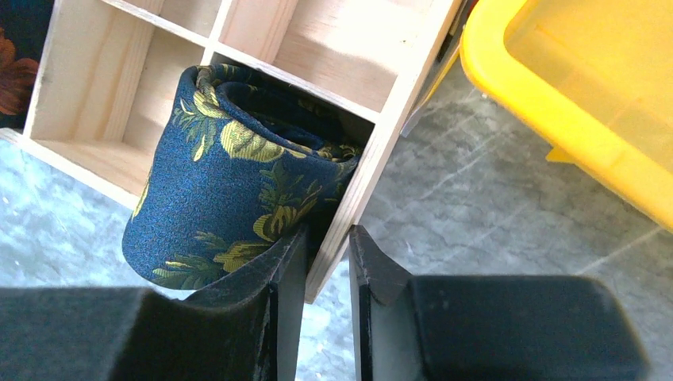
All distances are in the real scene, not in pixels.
point-to-point distance pixel x=491, y=222–pixel x=103, y=100: 21.7 cm
pixel x=379, y=266 camera depth: 9.4 cm
closest to lens, pixel x=552, y=126 or pixel x=103, y=100: pixel x=552, y=126
pixel x=203, y=224 distance from lens: 10.5 cm
camera depth of pixel x=33, y=174: 22.8 cm
range to pixel x=625, y=101: 15.5 cm
camera depth of pixel x=491, y=222: 17.4 cm
Euclidean pixel x=203, y=224–pixel x=33, y=174: 20.7 cm
